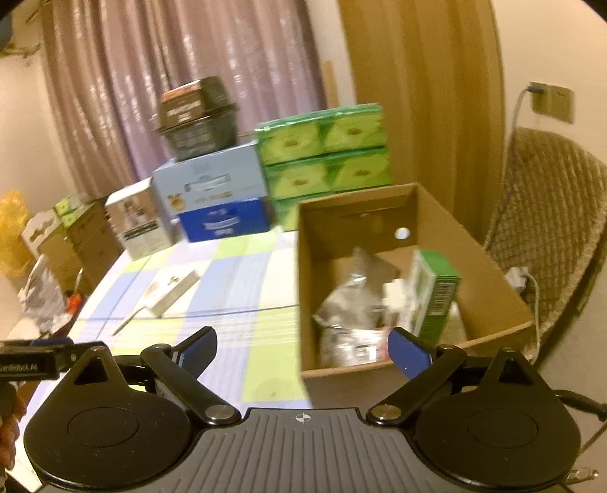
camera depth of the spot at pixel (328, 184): 59.2 centimetres
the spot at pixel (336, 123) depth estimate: 51.8 centimetres
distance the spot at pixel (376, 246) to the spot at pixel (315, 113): 30.6 centimetres
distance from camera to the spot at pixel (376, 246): 52.4 centimetres
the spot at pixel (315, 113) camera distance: 54.2 centimetres
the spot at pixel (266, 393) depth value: 34.0 centimetres
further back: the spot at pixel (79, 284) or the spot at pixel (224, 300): the spot at pixel (79, 284)
